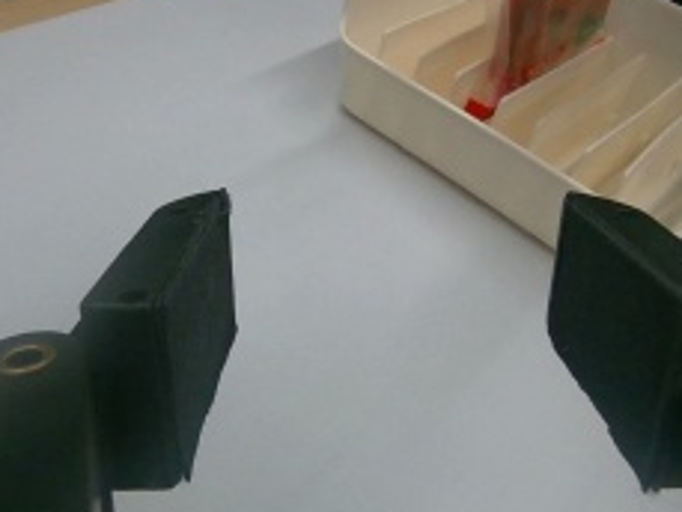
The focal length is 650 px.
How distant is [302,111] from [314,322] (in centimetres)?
16.2

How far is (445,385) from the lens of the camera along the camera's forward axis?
0.914 ft

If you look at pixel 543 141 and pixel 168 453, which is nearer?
pixel 168 453

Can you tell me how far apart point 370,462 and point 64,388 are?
195 mm

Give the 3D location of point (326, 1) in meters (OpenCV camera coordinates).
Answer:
(-0.011, -0.198, 0.508)

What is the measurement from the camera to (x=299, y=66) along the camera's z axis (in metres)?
0.436

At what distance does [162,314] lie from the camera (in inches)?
3.03

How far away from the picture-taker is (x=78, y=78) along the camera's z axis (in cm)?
39.0

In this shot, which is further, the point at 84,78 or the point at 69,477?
the point at 84,78

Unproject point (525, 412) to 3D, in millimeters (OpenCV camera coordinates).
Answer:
(80, 67, 275)

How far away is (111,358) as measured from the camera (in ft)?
0.256

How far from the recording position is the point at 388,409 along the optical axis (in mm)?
267

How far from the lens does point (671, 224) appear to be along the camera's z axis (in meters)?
0.358

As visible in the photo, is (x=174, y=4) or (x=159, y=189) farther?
(x=174, y=4)

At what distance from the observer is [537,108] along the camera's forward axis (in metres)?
0.362

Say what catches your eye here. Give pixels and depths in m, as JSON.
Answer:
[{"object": "tray", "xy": [424, 84], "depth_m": 0.362}]

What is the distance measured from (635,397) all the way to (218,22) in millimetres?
436

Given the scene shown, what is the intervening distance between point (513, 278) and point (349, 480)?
142mm
